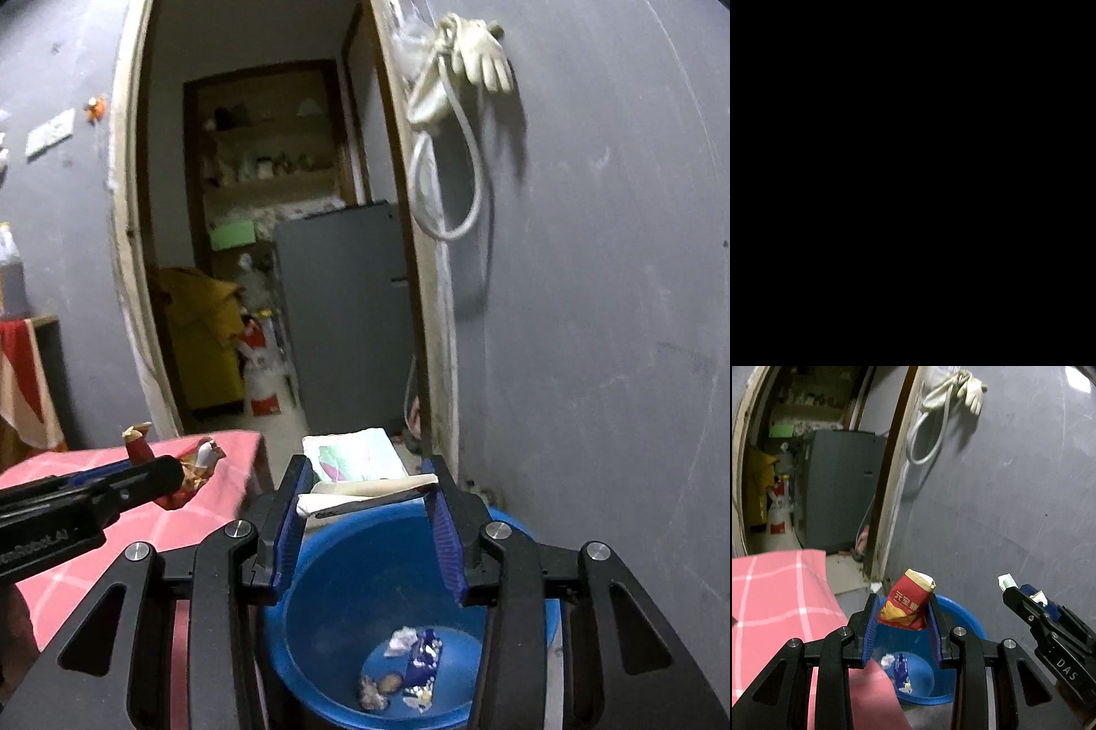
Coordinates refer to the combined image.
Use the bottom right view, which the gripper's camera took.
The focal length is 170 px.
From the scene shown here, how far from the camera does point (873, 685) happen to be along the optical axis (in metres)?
0.138

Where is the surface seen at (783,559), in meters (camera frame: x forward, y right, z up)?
(0.255, -0.244, -0.019)

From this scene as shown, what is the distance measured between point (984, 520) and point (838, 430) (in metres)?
0.894

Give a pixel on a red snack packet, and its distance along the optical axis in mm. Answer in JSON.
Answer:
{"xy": [908, 604], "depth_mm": 106}

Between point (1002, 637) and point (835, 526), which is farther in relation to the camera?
point (835, 526)

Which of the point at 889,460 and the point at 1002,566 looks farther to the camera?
the point at 889,460

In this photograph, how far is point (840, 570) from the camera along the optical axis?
1.041m

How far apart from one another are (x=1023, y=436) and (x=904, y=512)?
0.679 meters

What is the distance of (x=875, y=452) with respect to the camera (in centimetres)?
99.1

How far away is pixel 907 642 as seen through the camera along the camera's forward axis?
0.481m

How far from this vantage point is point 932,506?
2.608 ft

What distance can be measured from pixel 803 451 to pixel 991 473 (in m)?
1.119

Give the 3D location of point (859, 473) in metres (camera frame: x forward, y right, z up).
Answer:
(0.984, -0.342, 0.483)

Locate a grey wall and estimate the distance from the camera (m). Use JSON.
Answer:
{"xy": [1025, 492], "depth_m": 0.476}

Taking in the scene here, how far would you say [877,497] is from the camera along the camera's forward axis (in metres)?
0.870

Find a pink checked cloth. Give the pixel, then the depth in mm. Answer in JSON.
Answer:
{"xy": [759, 590], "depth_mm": 181}

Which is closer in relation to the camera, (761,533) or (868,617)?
(868,617)

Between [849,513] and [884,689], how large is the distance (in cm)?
108.7

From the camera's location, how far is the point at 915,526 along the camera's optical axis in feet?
2.923

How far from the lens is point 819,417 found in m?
1.187

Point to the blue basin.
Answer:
(958, 618)
